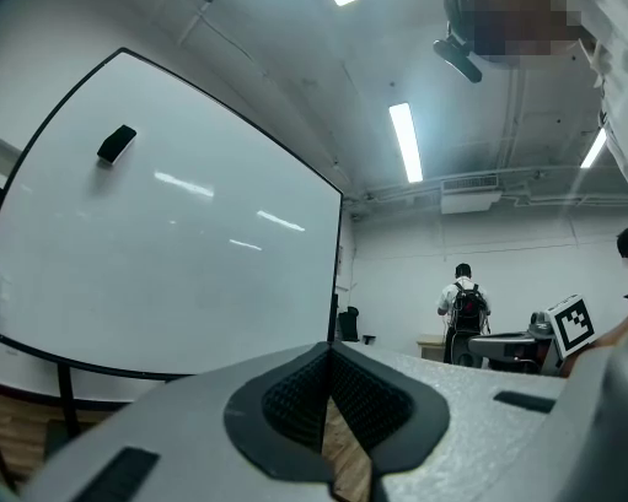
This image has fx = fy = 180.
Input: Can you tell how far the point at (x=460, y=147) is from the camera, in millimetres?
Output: That's 2105 millimetres.
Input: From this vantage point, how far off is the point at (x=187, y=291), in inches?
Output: Looks like 17.9 inches.
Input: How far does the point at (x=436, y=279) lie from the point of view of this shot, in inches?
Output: Depth: 114.0 inches.
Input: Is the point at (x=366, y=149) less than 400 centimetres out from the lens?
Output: yep
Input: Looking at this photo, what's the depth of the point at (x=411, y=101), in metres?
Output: The camera is 1.710 metres from the point at (x=411, y=101).
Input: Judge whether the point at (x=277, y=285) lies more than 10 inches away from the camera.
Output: yep
